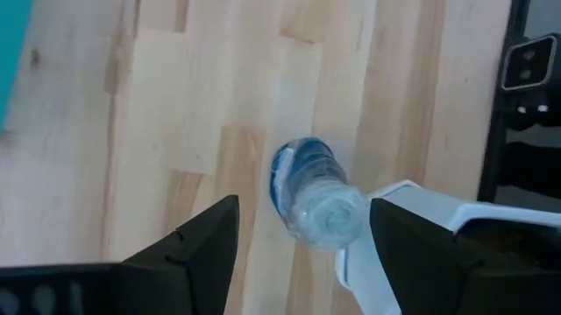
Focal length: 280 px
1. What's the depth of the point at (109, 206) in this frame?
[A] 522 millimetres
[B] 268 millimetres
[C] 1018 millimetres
[B] 268 millimetres
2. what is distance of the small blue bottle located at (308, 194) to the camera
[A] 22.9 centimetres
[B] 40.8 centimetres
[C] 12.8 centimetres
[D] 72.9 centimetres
[C] 12.8 centimetres
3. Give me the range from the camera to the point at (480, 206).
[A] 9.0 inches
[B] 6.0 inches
[B] 6.0 inches
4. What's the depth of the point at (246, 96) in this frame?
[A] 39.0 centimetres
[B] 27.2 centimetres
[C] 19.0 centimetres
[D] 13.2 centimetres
[B] 27.2 centimetres
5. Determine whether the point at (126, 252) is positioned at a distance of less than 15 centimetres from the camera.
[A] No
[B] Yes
[A] No
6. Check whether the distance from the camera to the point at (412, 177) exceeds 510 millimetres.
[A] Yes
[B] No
[B] No
